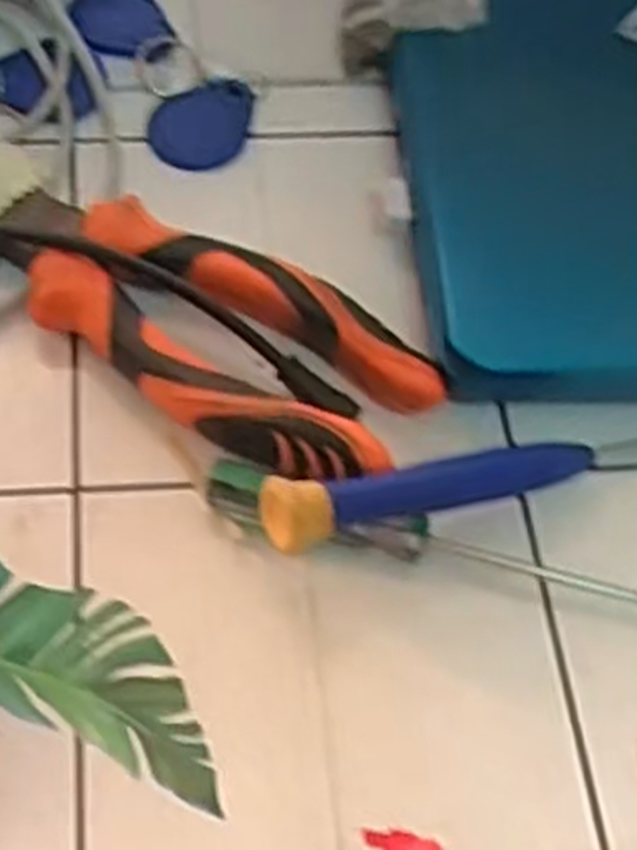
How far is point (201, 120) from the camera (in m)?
0.340
